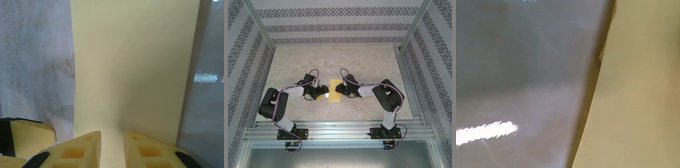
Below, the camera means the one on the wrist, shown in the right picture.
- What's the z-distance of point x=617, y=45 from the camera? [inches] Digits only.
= 4.8
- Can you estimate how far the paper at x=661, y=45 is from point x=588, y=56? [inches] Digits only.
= 1.7
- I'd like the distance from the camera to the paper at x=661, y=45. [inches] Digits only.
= 5.5
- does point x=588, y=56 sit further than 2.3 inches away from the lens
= yes
